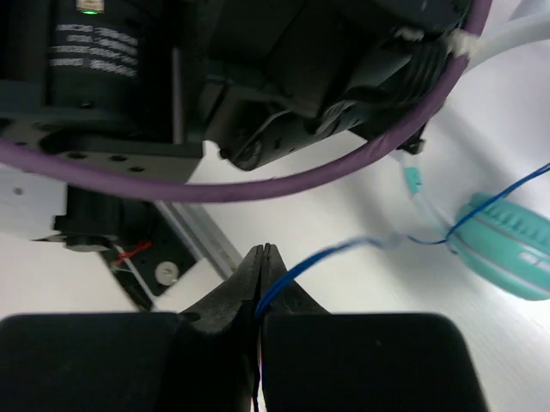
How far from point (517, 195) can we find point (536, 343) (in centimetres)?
14.5

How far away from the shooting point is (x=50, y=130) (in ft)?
0.36

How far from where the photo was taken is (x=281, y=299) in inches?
3.34

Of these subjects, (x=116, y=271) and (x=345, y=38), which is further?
(x=116, y=271)

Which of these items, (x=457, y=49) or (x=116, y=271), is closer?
(x=457, y=49)

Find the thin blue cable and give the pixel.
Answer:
(331, 251)

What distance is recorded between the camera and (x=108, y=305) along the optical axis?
440 mm

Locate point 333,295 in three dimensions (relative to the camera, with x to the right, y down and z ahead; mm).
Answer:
(63, 96, 375)

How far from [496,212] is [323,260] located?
185 mm

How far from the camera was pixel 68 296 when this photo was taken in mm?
457

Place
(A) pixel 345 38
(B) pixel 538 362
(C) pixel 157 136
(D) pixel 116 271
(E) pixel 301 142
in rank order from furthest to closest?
(D) pixel 116 271 > (B) pixel 538 362 > (E) pixel 301 142 > (C) pixel 157 136 > (A) pixel 345 38

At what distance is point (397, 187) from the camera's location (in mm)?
377

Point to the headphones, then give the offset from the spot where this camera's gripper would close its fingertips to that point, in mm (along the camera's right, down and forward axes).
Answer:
(494, 257), offset (157, 15, 85)

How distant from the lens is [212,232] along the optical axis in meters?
0.42

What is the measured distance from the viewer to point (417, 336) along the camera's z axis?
0.03 meters

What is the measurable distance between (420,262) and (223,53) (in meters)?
0.32

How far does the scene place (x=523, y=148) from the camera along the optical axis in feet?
1.16

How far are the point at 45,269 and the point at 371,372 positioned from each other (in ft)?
1.84

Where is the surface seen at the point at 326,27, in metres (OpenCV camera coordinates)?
(0.014, -0.052, 0.097)
